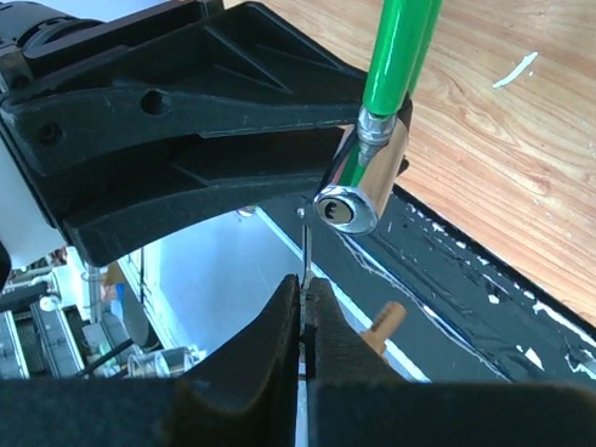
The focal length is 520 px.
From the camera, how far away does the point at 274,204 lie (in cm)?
55.6

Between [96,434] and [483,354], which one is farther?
[483,354]

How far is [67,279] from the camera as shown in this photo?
4.781 feet

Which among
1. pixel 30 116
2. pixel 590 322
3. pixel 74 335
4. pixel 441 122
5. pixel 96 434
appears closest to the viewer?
pixel 96 434

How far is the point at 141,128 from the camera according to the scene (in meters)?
0.172

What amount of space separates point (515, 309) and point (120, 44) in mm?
272

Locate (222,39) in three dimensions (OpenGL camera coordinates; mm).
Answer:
(-27, 66, -190)

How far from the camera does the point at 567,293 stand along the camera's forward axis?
29.4 cm

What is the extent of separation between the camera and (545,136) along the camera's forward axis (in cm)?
28.9

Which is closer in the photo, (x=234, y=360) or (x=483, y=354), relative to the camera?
(x=234, y=360)

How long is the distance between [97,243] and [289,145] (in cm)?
7.8

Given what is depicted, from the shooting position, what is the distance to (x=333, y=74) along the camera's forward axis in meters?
0.183

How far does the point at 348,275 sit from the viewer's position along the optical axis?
466 millimetres

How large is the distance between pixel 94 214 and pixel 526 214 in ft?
0.794

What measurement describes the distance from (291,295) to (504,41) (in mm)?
249

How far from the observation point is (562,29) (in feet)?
0.883

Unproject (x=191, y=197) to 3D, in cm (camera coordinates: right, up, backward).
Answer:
(-3.8, 0.9, -19.2)

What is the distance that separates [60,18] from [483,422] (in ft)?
0.829

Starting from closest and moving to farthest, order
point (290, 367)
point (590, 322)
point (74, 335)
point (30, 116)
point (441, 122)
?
1. point (290, 367)
2. point (30, 116)
3. point (590, 322)
4. point (441, 122)
5. point (74, 335)

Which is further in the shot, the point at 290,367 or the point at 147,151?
the point at 147,151

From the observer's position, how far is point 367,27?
15.65 inches

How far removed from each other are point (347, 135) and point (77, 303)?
57.04 inches

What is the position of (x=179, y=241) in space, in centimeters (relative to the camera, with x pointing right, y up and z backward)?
(-18.6, -2.8, -83.7)
